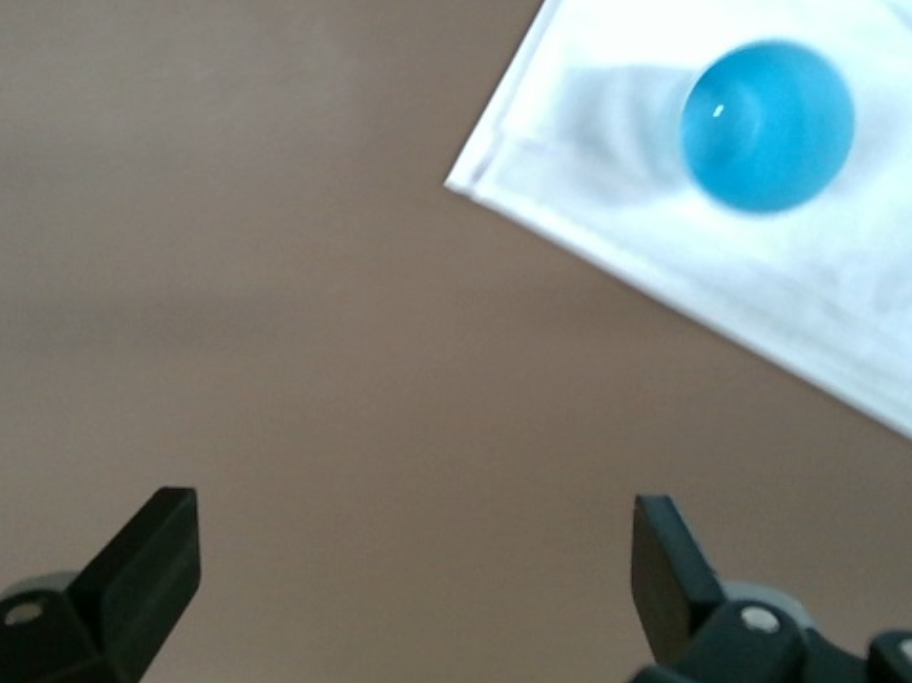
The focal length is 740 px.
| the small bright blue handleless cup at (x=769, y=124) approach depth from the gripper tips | 20.5 cm |
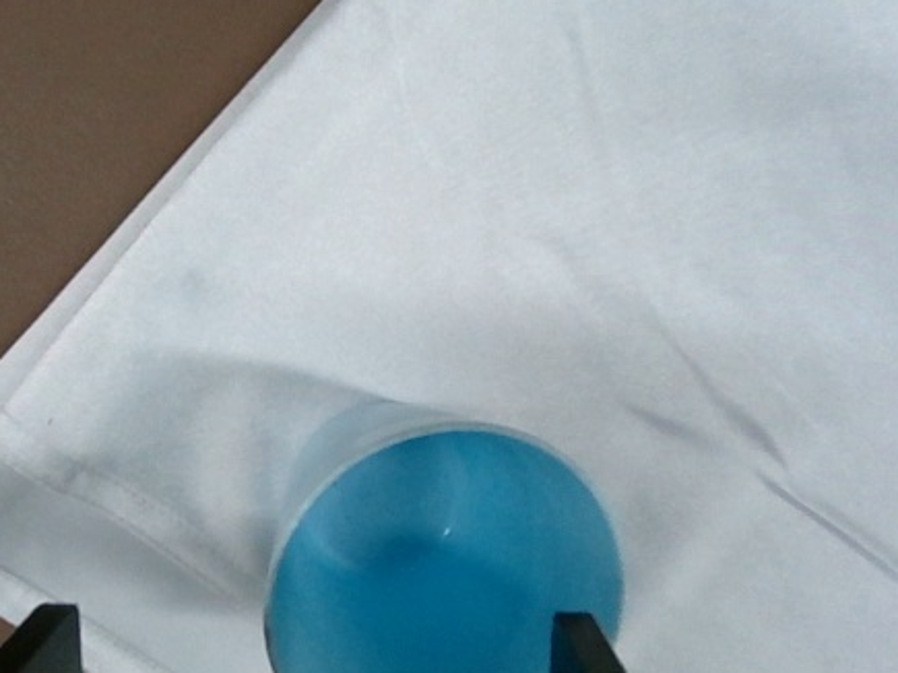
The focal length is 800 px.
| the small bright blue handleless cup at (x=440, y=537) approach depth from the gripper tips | 8.3 cm |
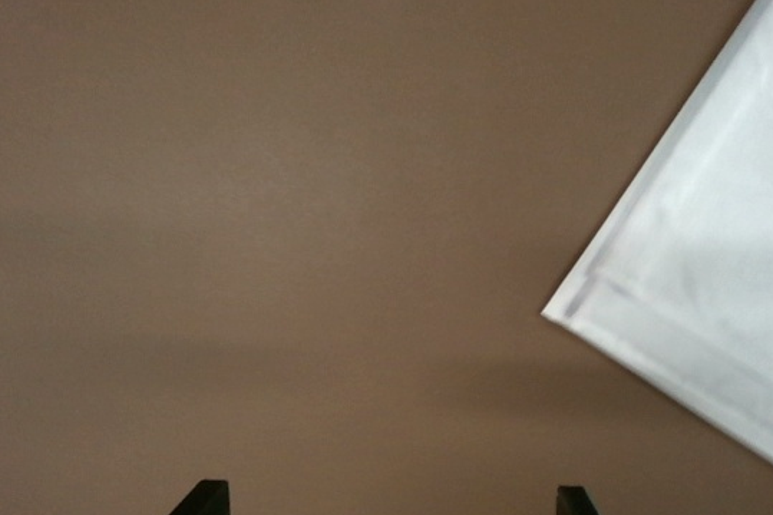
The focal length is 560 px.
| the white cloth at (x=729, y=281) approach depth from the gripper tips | 20.0 cm |
